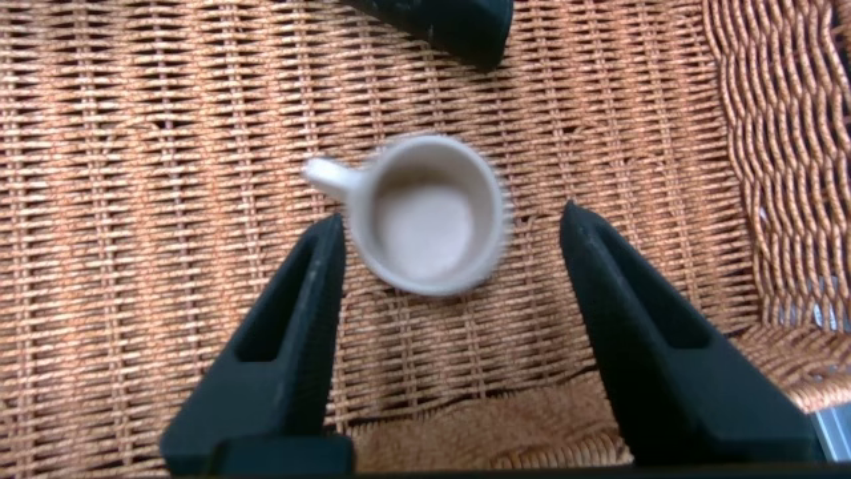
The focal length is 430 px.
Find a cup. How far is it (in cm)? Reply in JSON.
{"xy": [427, 205], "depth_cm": 17.2}
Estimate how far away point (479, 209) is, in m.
0.164
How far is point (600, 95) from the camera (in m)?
0.207
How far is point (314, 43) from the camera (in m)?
0.184
